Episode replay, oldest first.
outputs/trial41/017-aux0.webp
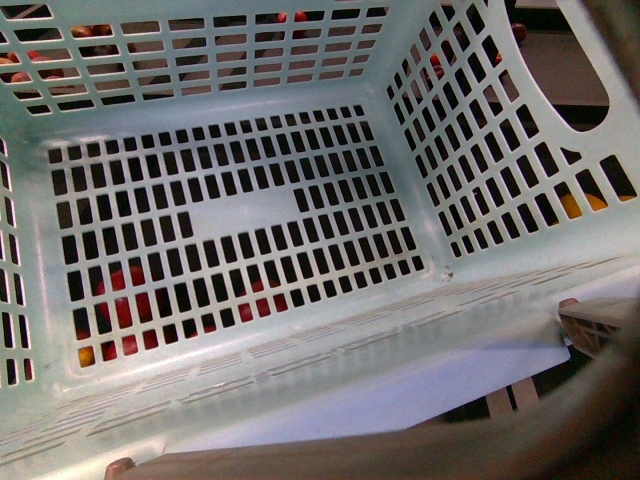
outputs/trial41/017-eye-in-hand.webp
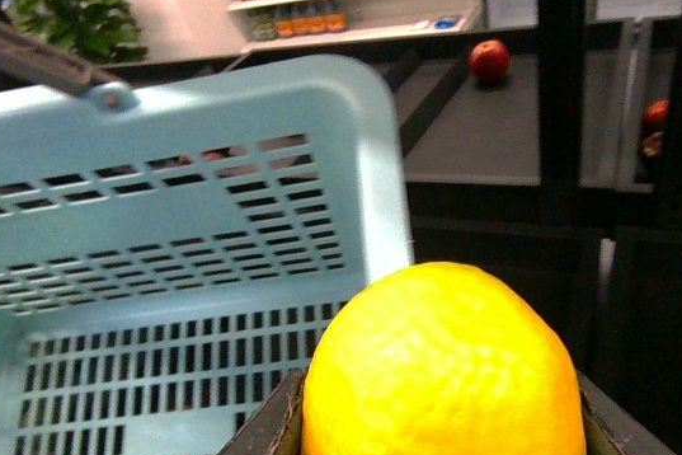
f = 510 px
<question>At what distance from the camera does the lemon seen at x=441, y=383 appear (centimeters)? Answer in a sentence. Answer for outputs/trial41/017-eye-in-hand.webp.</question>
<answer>The z-distance from the camera to the lemon seen at x=441, y=383 is 7 centimetres.</answer>
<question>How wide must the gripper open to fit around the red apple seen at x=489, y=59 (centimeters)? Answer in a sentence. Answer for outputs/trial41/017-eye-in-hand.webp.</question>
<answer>The span of the red apple seen at x=489, y=59 from edge to edge is 10 centimetres.</answer>
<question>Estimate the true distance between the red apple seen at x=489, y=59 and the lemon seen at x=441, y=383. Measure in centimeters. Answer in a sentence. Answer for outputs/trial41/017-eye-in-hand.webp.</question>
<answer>Going straight from the red apple seen at x=489, y=59 to the lemon seen at x=441, y=383 covers 132 centimetres.</answer>
